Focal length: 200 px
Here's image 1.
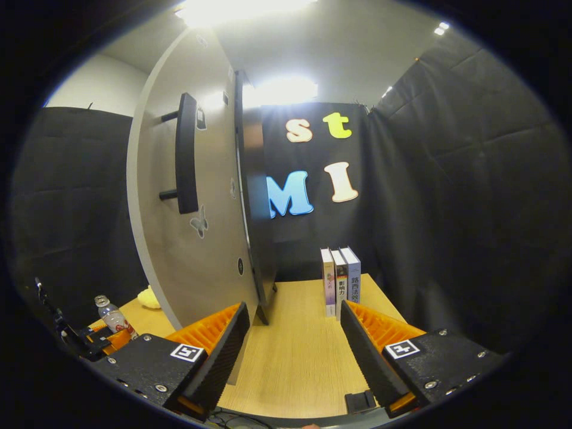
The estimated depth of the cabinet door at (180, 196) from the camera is 5 inches.
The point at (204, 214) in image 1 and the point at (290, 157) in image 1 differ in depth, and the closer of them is the point at (204, 214) in image 1.
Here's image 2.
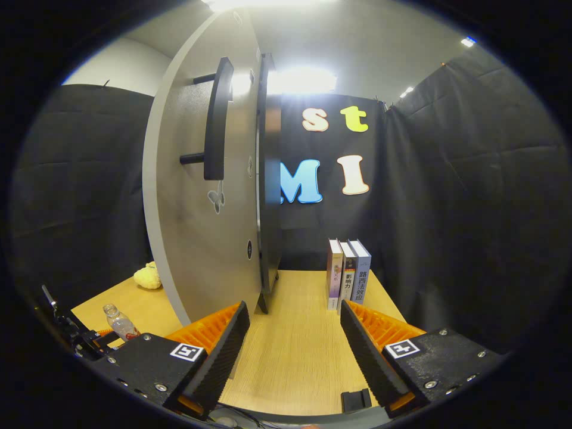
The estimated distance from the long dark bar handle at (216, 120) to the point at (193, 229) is 4 inches.
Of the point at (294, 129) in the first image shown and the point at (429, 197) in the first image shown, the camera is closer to the point at (429, 197) in the first image shown.
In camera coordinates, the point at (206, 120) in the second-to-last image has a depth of 10 inches.
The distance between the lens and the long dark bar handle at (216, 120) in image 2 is 5 inches.
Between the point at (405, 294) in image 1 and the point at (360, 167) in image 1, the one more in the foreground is the point at (405, 294) in image 1.
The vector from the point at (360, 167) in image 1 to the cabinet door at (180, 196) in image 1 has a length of 46 inches.
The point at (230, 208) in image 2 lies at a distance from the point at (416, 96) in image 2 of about 48 inches.
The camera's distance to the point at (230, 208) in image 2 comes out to 10 inches.
